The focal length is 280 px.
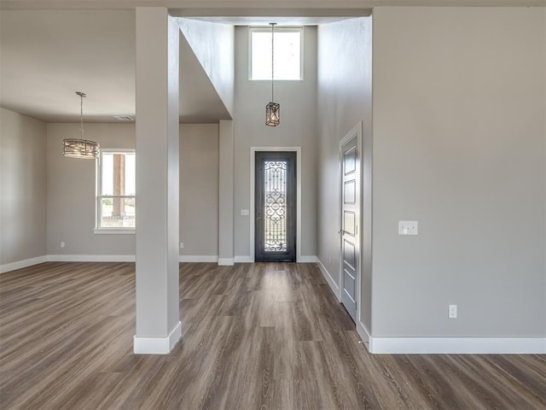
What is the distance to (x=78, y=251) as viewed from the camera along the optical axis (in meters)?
6.21

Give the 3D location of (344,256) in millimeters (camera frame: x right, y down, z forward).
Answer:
(936, 678, 3701)

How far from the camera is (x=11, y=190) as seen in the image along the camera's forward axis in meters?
5.41

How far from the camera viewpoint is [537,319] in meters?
2.49

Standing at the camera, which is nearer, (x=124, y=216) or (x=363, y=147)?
(x=363, y=147)

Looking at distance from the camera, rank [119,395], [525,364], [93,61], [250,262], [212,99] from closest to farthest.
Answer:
1. [119,395]
2. [525,364]
3. [93,61]
4. [212,99]
5. [250,262]

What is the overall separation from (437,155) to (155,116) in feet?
8.18

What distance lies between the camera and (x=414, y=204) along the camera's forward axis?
249 centimetres

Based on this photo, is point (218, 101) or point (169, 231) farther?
point (218, 101)

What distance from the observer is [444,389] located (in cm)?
202

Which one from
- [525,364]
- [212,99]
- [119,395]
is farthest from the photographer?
[212,99]

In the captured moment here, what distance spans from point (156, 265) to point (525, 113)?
11.5 feet

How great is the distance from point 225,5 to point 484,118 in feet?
8.20

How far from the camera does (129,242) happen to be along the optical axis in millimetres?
6223

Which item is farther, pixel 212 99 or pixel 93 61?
pixel 212 99

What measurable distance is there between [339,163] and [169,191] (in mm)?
2356

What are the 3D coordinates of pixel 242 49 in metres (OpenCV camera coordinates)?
(-0.68, -3.51, 6.34)

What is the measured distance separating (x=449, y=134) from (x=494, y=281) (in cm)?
136

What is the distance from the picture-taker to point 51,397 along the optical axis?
6.33 ft

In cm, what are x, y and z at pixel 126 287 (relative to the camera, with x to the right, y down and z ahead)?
(-228, 128, 439)

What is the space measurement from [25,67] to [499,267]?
5806 mm

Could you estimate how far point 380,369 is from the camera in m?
2.25

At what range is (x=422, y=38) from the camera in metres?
2.47
